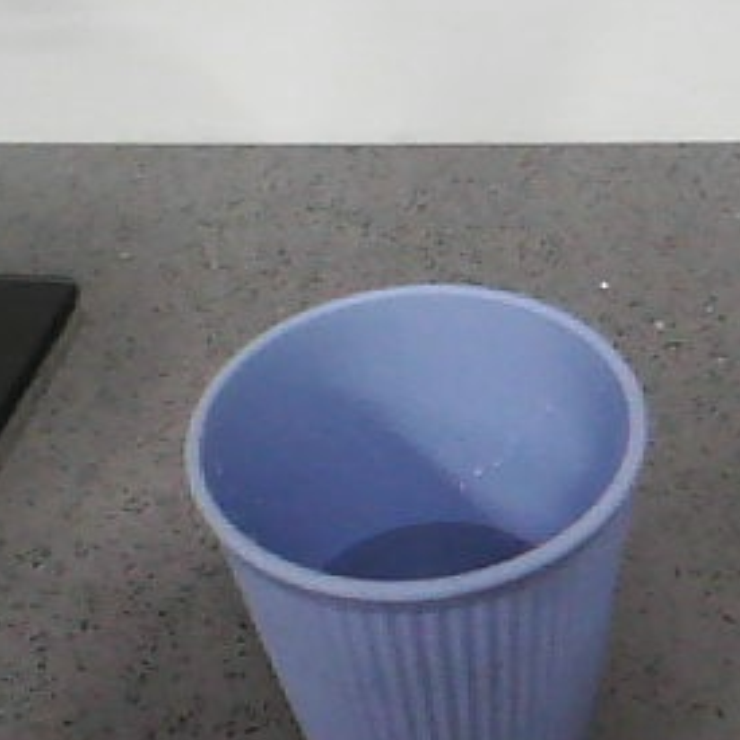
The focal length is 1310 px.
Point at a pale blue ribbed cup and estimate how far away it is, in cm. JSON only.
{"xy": [418, 453], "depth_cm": 28.5}
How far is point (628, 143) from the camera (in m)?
0.50
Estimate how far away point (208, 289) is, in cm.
46.0
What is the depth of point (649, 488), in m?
0.36
